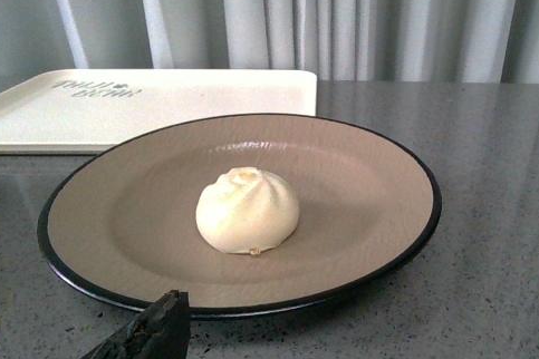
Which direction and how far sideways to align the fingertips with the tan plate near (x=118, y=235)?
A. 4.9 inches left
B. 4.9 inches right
A
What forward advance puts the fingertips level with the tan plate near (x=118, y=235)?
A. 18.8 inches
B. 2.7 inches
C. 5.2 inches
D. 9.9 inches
C
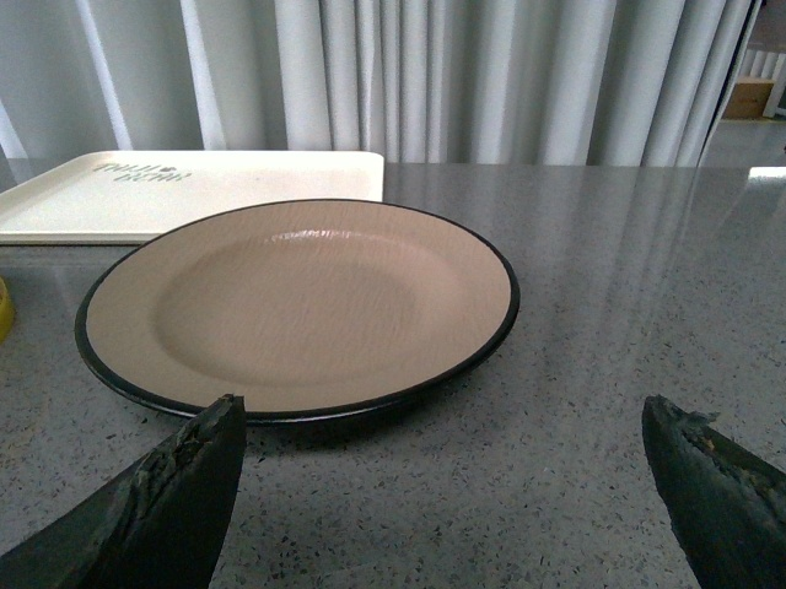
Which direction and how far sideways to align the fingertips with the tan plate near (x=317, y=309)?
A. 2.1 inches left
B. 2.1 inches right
A
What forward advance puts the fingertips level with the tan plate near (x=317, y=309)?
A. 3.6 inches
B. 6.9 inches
B
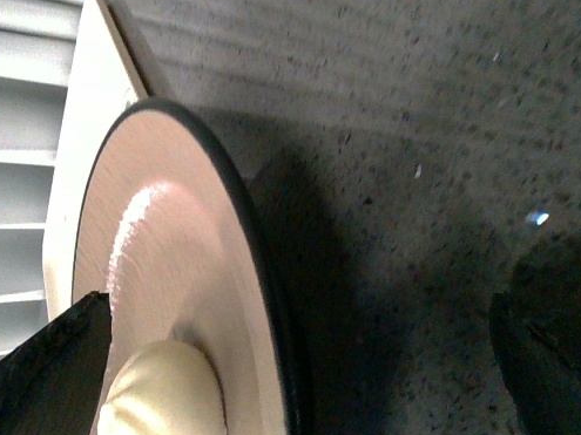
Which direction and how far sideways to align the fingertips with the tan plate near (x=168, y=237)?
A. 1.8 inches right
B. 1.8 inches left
B
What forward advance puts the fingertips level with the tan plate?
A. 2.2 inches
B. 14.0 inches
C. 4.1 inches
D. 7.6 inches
C
